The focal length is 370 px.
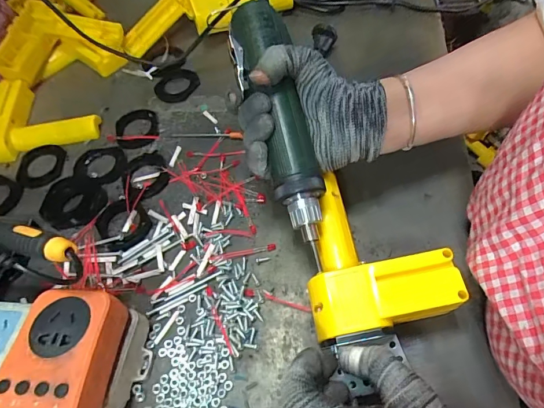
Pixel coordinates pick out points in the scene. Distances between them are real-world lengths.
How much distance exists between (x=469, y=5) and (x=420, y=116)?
1021mm

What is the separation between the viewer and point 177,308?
1.114 feet

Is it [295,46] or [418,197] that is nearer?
[295,46]

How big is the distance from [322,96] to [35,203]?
33.3cm

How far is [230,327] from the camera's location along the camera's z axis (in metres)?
0.320

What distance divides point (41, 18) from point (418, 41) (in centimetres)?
53.0

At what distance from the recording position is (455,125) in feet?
1.070

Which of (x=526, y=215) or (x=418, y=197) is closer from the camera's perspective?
(x=526, y=215)

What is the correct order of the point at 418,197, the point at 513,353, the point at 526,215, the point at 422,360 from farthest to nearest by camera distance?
the point at 418,197 > the point at 422,360 > the point at 513,353 > the point at 526,215

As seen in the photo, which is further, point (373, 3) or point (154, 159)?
point (373, 3)

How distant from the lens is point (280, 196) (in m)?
0.293

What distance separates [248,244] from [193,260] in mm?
54

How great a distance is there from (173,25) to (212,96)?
0.489ft

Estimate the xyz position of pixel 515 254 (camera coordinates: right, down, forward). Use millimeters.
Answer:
(156, 32, 224)

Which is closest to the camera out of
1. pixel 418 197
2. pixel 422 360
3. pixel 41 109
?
pixel 422 360

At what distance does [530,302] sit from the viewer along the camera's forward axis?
203mm

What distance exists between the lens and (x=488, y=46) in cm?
33.0

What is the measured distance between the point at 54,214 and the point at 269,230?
23.1 cm

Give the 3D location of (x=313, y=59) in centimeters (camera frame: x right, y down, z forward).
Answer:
(3.5, -11.9, 30.6)

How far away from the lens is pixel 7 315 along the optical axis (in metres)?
0.329

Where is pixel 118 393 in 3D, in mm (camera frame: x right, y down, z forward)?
(-114, 142, 287)

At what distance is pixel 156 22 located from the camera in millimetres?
541

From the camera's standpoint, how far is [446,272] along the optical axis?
0.882 feet
